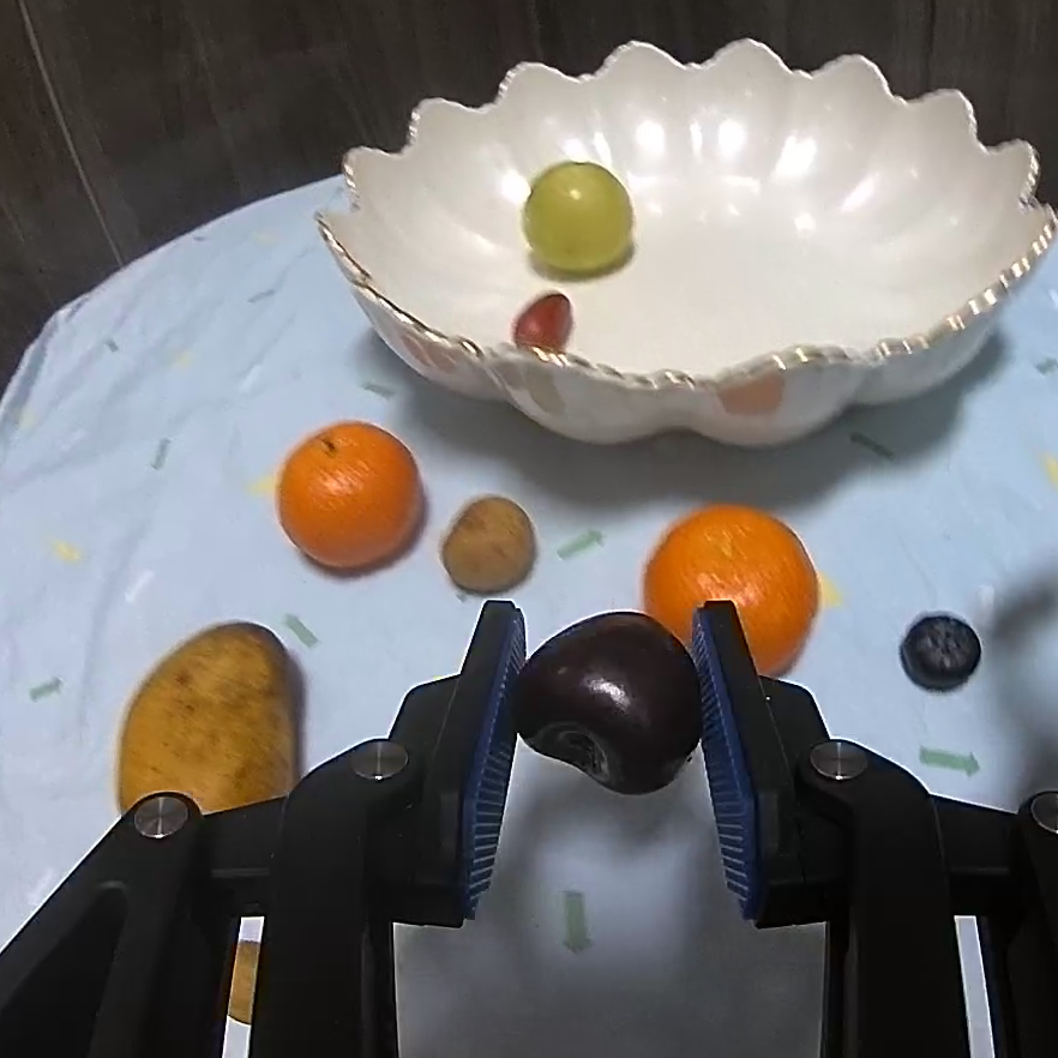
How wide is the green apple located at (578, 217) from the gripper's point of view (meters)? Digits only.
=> 0.046
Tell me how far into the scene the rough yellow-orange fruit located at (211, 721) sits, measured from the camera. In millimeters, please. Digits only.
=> 150
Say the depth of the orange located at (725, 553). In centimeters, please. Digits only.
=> 17.3
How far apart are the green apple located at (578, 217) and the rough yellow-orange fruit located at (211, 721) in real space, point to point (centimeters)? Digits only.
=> 22.8
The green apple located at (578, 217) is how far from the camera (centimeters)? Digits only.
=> 29.2
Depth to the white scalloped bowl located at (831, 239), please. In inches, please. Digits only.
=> 12.6
